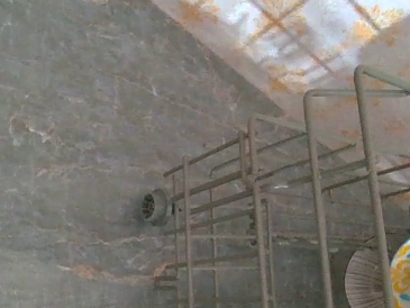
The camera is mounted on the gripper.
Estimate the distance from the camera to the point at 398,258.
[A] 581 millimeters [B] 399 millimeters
B
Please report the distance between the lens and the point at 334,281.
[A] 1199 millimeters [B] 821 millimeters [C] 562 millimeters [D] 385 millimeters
C
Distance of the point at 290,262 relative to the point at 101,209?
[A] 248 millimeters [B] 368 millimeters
A
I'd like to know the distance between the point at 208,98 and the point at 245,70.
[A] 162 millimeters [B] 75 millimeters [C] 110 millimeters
B
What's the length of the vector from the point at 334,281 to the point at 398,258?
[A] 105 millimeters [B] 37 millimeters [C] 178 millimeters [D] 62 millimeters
C
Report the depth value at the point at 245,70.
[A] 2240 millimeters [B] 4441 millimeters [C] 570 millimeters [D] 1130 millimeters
C
